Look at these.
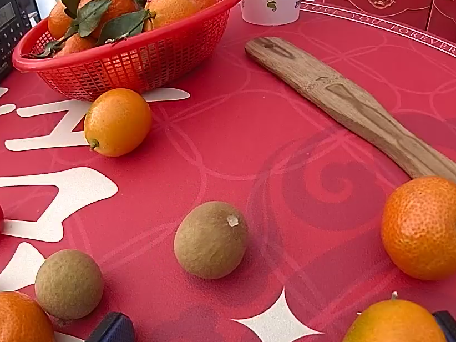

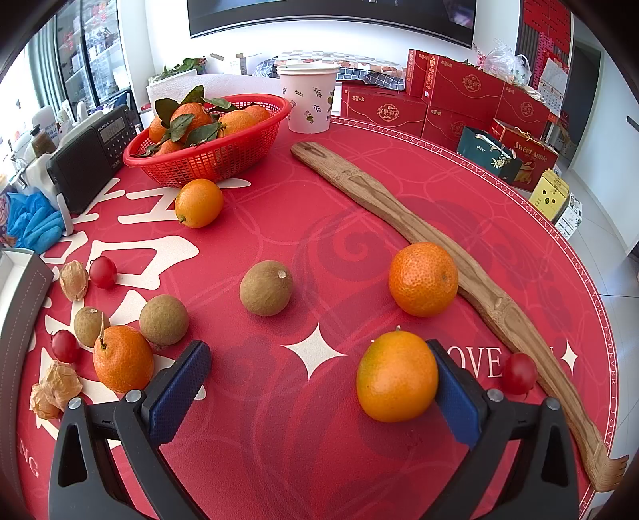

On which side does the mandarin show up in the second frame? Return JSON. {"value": "left"}
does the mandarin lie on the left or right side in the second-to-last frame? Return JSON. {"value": "left"}
